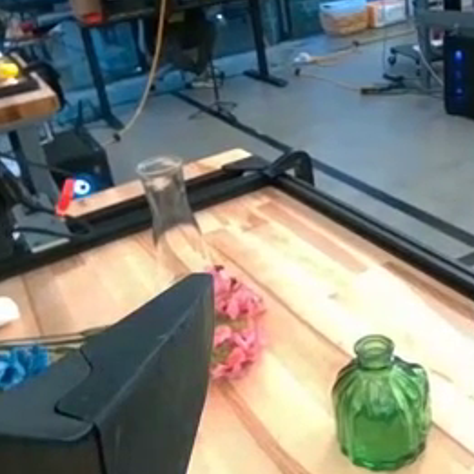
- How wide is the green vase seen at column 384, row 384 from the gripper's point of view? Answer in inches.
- I'd estimate 2.4 in.
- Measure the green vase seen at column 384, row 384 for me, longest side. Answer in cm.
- Around 8.7 cm long.
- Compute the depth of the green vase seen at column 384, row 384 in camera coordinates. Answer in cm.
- I'd say 37.5 cm.
